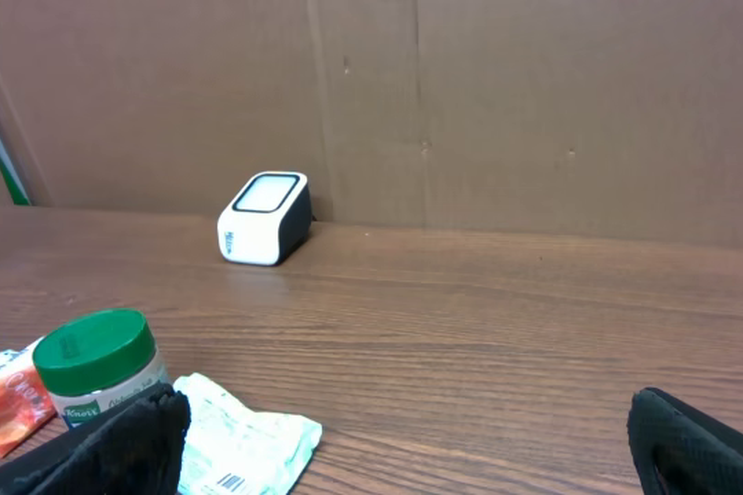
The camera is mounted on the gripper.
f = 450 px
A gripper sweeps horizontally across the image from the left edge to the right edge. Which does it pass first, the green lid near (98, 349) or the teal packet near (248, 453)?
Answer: the green lid
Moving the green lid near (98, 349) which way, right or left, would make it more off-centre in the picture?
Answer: left
